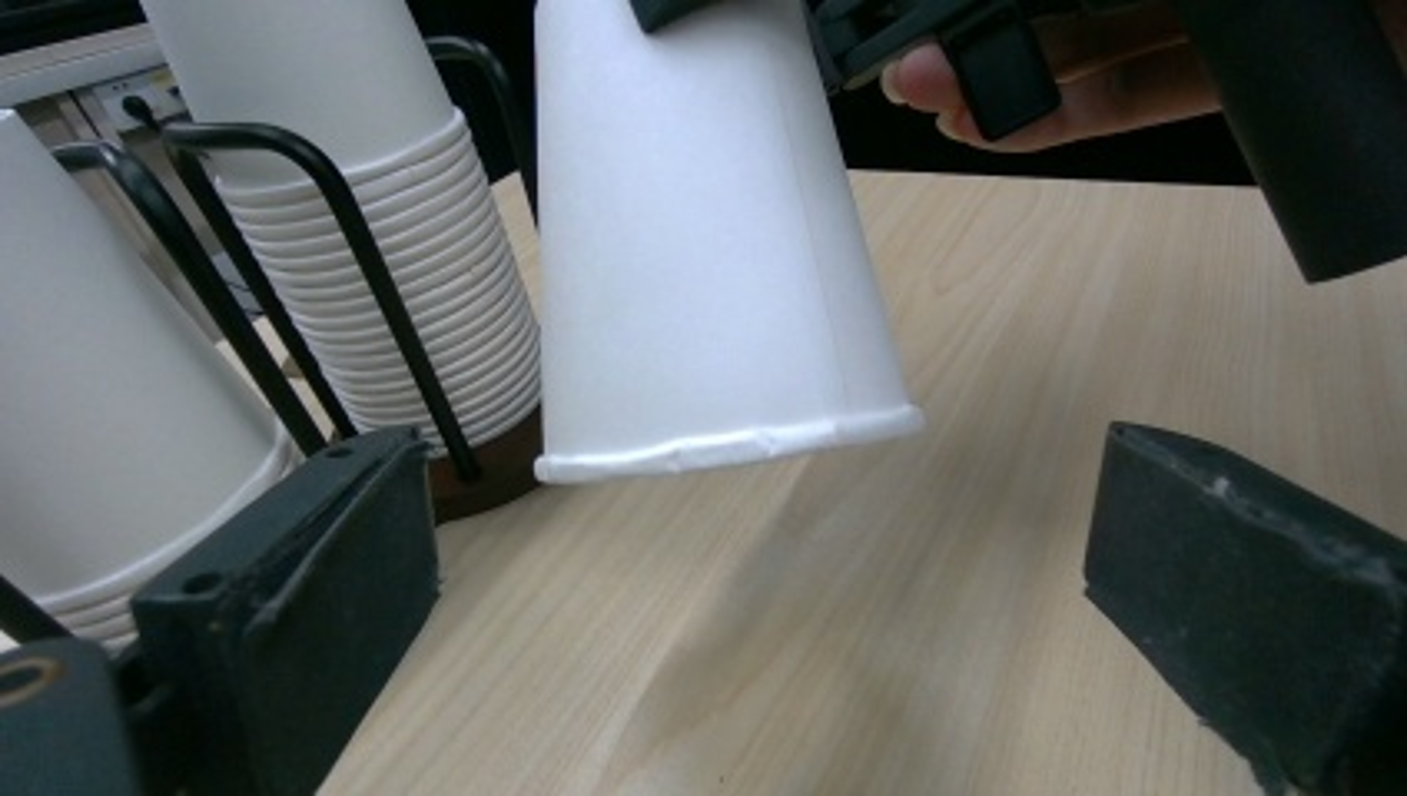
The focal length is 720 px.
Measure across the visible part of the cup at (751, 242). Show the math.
Actual size ≈ 5.7 cm
Opposite edges: (542, 242), (864, 242)
Size in pixels = 864 - 542 = 322 px
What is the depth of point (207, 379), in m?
0.173
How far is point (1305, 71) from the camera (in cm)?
12.6
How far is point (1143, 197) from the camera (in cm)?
34.0
